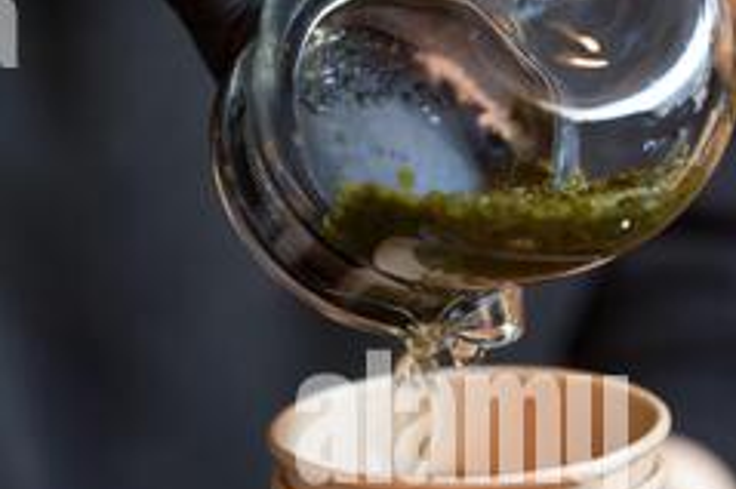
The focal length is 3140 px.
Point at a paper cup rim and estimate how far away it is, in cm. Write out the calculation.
Location: (500, 478)
Opposite edges: (275, 459), (669, 432)
Apparent size = sqrt((669 - 275)^2 + (459 - 432)^2) = 395 px
True size: about 8.6 cm
Depth = focal length * true size / apparent size = 3140 * 8.6 / 395 = 68.4 cm
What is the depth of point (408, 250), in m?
0.691
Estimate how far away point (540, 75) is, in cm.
68.7
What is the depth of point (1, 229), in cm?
89.2
